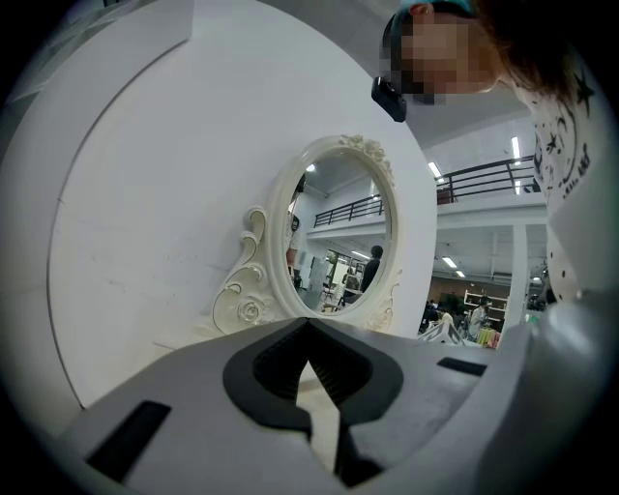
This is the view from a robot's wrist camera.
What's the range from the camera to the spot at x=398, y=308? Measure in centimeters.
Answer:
Depth: 60.2 cm.
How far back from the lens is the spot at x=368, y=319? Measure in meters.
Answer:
I'd say 0.490 m.
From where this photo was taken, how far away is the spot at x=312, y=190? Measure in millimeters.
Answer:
411 mm.
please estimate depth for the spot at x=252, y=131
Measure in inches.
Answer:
It's about 13.2 in away.
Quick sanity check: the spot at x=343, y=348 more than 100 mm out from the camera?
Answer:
no
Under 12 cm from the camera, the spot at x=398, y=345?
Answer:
yes
